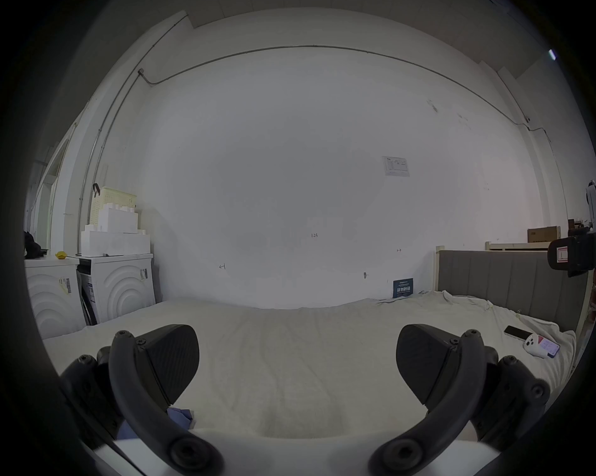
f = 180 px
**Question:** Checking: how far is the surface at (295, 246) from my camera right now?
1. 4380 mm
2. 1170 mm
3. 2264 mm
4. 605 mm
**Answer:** 2

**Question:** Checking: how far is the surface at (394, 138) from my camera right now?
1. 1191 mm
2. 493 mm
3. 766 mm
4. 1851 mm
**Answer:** 1

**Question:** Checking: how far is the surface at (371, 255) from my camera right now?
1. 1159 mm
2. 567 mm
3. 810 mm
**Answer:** 1

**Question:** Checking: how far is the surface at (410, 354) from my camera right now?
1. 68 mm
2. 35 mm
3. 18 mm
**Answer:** 1

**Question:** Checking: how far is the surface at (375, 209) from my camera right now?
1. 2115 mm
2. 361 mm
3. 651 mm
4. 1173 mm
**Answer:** 4

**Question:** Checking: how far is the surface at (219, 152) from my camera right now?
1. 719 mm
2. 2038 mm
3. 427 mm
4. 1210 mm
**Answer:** 4

